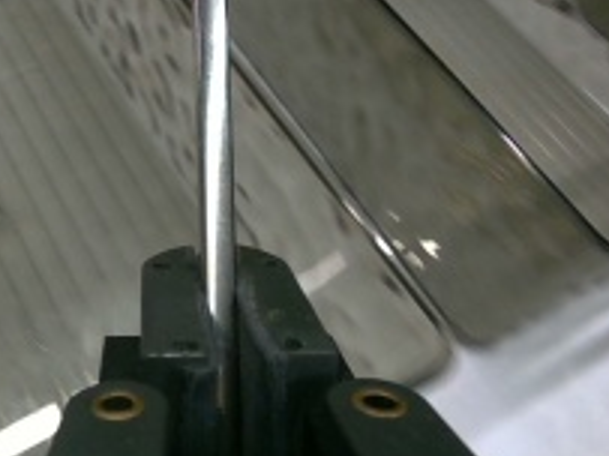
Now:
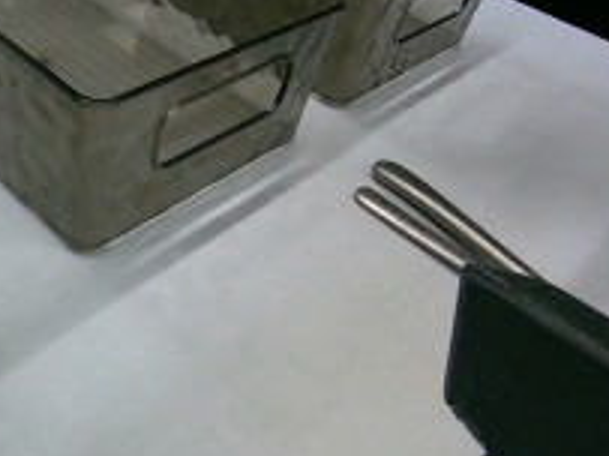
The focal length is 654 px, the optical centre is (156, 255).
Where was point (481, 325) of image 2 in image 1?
on the gripper
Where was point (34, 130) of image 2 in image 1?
[478, 226]
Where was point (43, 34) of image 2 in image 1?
[410, 22]
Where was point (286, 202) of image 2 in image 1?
out of view
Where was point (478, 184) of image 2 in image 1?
out of view
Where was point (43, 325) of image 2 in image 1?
hidden
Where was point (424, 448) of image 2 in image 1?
out of view
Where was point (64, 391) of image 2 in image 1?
out of view
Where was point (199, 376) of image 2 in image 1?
out of view
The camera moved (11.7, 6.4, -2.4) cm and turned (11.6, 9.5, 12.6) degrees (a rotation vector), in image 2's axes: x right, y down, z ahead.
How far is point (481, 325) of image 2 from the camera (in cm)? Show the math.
Same point in image 1: it moves with the camera, so can't triangulate
Depth ≈ 8.8 cm
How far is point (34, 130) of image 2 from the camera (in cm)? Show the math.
Same point in image 1: (478, 226)
Lens distortion: small
Without the rotation = (478, 226) rotated by (-11.6, -9.5, -12.6) degrees = (354, 302)
Disparity in x = 354 − 34 = 320 px
Pixels from centre = 354 − 156 = 198 px
Depth = (focal length × move right − pixels from centre × move ahead) ÷ disparity = (654 × 11.7 − 198 × (-2.4)) ÷ 320 = (7651.8 − (-475.2)) ÷ 320 = 8127 ÷ 320 = 25.4 cm
